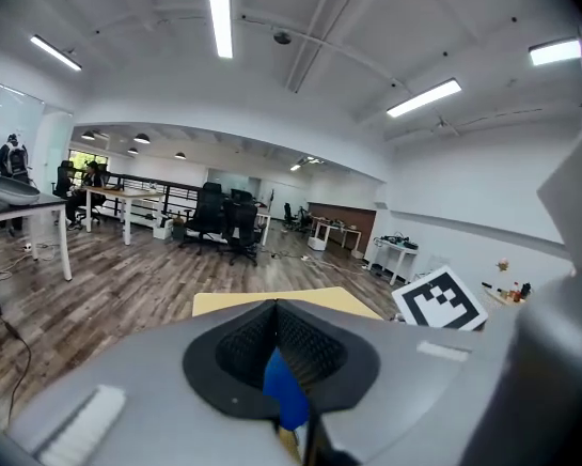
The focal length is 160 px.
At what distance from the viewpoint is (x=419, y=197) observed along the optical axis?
2.96 metres

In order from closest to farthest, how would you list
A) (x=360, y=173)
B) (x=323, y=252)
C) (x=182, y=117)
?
1. (x=182, y=117)
2. (x=360, y=173)
3. (x=323, y=252)

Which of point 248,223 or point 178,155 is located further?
point 178,155

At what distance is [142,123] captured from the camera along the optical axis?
2042 mm

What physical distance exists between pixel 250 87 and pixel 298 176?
3.36m

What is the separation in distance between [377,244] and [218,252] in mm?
3378

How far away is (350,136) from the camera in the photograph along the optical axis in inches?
126.43

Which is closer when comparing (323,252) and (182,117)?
(182,117)

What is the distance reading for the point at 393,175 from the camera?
3.61m

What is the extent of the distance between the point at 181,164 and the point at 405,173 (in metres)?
6.22

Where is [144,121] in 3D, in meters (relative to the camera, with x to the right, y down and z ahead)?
(-2.873, -2.203, 1.992)

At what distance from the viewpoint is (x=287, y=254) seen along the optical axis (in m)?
3.41

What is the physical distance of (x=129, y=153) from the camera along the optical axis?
3.32 m

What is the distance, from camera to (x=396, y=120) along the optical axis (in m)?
2.69

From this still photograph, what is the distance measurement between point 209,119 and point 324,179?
4.27m

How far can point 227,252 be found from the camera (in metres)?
2.67

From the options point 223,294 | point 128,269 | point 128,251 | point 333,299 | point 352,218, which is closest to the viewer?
point 223,294

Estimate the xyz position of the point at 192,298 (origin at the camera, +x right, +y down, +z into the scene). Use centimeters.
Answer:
(-92.2, 64.8, 132.7)

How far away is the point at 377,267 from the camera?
3.89 metres

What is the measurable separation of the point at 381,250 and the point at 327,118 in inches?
134.56

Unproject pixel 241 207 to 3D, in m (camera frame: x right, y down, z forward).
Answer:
(-0.625, -0.319, 1.965)

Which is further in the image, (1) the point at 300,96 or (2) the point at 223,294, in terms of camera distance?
(1) the point at 300,96

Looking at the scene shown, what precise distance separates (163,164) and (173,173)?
452 millimetres
